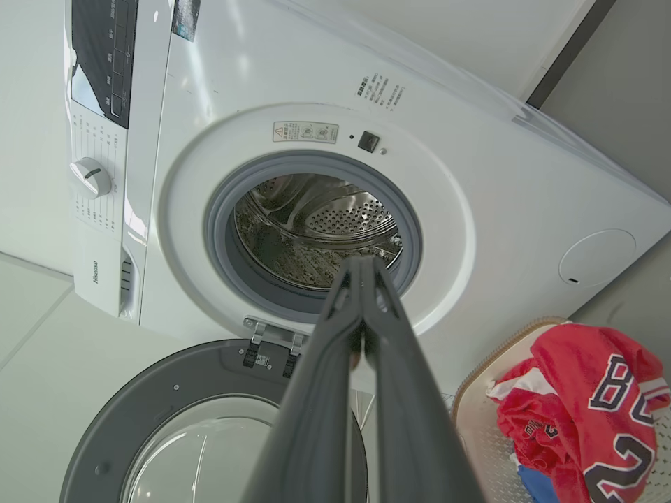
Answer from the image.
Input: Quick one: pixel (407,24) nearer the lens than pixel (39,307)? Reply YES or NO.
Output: YES
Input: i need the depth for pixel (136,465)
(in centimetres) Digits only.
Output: 54
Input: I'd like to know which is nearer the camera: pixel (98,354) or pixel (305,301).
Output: pixel (305,301)
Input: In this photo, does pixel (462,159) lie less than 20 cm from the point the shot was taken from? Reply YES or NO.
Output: NO
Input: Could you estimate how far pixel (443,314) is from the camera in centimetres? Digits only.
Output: 59
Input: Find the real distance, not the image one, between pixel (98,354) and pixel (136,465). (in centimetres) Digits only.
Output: 90
